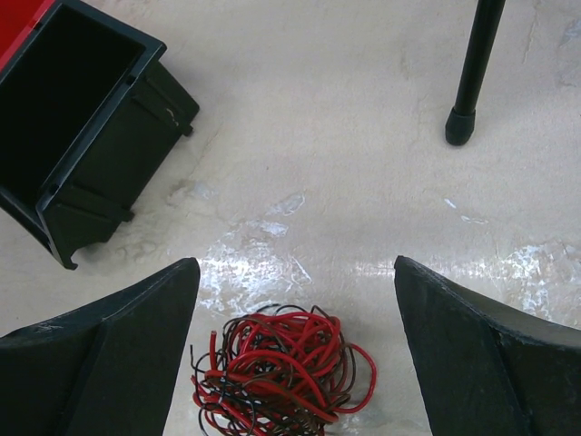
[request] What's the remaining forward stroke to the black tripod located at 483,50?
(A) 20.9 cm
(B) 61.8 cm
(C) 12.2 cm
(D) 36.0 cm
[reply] C
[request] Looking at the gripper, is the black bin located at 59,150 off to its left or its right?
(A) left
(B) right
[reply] A
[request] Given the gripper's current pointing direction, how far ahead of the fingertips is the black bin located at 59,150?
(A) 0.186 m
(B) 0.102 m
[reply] A
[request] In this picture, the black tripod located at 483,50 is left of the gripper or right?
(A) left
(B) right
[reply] B
